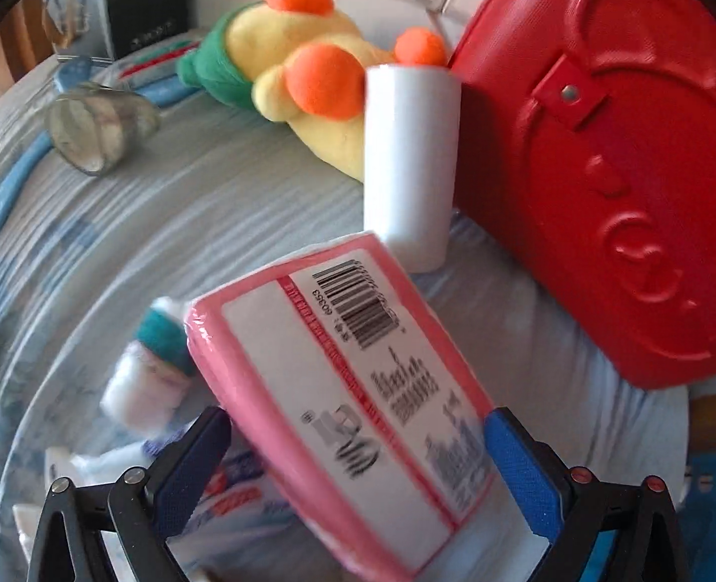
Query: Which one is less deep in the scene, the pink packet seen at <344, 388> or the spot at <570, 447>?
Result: the pink packet seen at <344, 388>
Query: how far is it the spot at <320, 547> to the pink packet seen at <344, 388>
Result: 10.3 cm
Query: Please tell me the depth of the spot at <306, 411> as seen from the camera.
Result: 8.2 cm
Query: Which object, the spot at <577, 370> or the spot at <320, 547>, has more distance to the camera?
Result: the spot at <577, 370>
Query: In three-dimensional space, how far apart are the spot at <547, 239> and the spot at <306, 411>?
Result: 15.0 cm
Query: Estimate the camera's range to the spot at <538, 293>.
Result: 20.9 cm
